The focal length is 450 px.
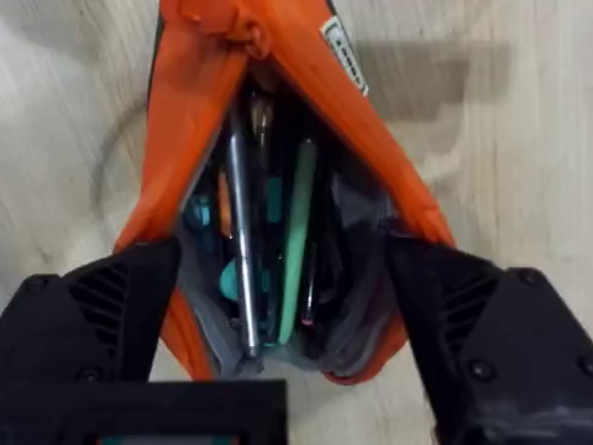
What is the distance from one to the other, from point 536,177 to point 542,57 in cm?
6.6

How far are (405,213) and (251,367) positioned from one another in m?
0.140

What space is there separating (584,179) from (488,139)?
6.4cm

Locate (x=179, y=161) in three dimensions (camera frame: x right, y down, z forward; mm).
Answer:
(-48, -25, 185)

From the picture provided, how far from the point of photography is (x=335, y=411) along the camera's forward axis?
0.322 metres

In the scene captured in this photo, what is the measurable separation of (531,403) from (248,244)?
0.143 m

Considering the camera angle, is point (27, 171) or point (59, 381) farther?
point (27, 171)

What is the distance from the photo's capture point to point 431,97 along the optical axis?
9.77 inches

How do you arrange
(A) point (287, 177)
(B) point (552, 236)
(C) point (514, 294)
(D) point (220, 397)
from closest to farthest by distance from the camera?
(D) point (220, 397), (C) point (514, 294), (A) point (287, 177), (B) point (552, 236)

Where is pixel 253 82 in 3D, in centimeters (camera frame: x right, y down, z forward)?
(-2.0, -6.7, 21.3)

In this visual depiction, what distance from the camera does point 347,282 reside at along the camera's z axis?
244mm

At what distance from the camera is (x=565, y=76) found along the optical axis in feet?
0.811

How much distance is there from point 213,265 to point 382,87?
134 mm

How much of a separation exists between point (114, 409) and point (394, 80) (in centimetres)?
21.0

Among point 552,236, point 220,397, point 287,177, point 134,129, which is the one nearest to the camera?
point 220,397

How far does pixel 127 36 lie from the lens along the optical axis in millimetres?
231

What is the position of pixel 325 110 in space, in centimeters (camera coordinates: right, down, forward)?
(1.1, -4.4, 17.8)

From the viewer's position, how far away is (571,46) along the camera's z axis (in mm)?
242

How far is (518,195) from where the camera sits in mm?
270

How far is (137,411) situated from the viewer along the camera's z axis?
95mm

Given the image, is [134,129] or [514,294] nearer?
[514,294]

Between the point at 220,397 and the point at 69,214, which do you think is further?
the point at 69,214

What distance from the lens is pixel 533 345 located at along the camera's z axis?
0.390 ft
